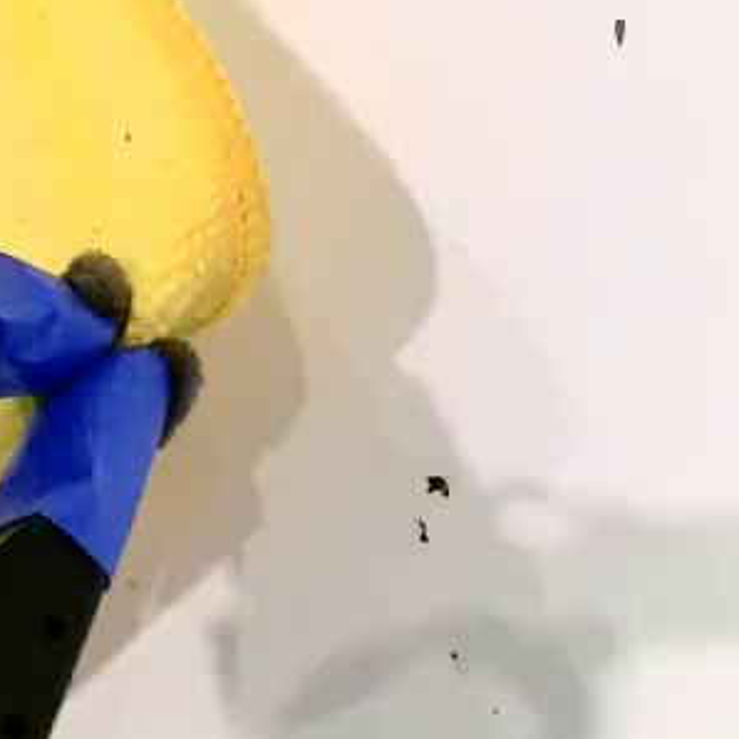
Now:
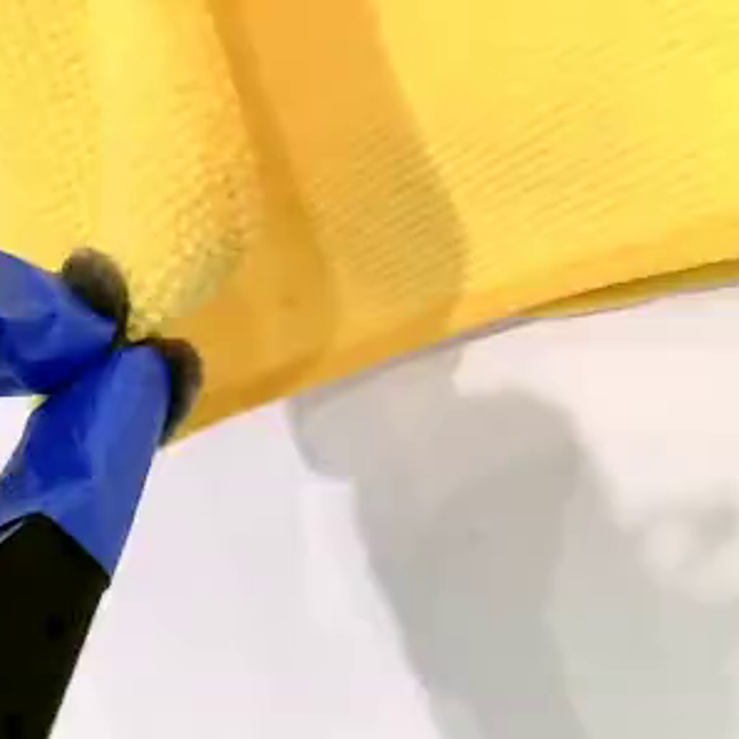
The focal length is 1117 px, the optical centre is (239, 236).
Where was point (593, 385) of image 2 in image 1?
out of view
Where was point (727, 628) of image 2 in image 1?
out of view
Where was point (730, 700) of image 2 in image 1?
out of view
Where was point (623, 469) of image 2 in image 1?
out of view
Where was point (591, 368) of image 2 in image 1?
out of view
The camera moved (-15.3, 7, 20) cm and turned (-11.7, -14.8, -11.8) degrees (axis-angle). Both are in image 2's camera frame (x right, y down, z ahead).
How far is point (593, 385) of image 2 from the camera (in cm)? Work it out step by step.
In image 1: out of view, so can't triangulate
Depth ~ 14.8 cm
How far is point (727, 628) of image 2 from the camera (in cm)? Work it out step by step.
In image 1: out of view, so can't triangulate
Depth ~ 14.6 cm
